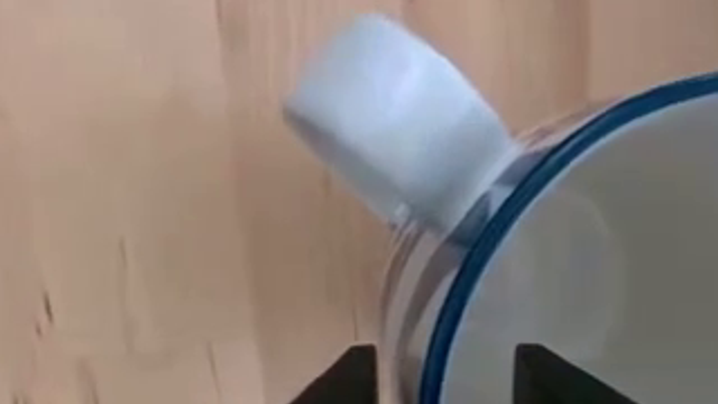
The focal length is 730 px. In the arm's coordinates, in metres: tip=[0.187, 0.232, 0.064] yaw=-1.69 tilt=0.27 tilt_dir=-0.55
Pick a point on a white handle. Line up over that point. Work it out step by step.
White handle: pixel (393, 117)
Where the gripper would land: (391, 287)
Offset right in the image ≈ -0.011 m
Offset up in the image ≈ 0.037 m
Image right, in the arm's axes = (cos(yaw), sin(yaw)) = (cos(-1.69), sin(-1.69)) = (-0.119, -0.993)
Image up, in the arm's axes = (-sin(yaw), cos(yaw)) = (0.993, -0.119)
Move = offset right × image right + offset up × image up = -0.011 × (-0.119, -0.993) + 0.037 × (0.993, -0.119) = (0.038, 0.007) m
New position = tip + move = (0.187, 0.232) + (0.038, 0.007) = (0.225, 0.239) m
Distance to move = √(0.038² + 0.007²) = 0.039 m
Already lined up (within 0.02 m)? 0.039 ≥ 0.02, so no
